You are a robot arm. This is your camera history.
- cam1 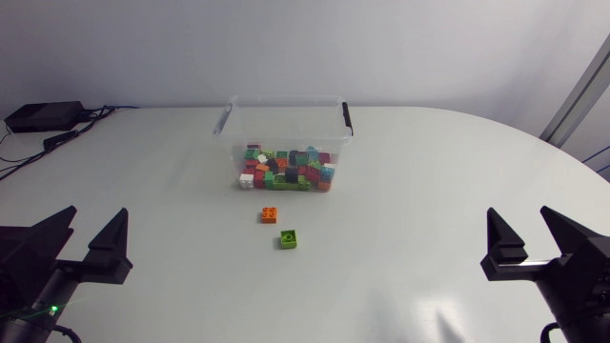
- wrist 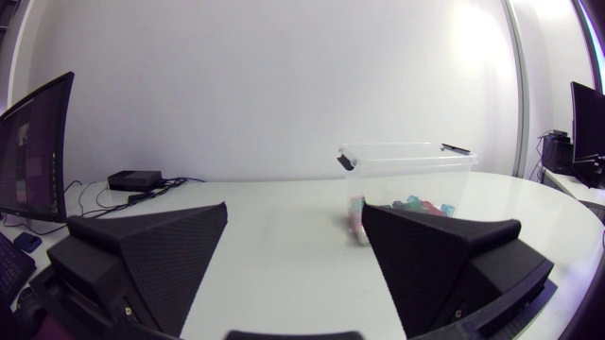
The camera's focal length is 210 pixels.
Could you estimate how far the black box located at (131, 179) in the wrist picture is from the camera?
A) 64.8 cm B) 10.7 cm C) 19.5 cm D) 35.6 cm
A
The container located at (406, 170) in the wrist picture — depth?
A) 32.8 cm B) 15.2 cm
A
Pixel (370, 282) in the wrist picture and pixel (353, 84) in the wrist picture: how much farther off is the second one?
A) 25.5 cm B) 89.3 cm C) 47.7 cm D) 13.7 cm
C
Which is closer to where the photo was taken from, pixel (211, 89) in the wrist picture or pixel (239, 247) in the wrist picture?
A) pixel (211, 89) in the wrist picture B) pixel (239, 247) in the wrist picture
B
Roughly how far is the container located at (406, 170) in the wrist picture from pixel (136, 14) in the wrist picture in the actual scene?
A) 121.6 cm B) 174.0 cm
A
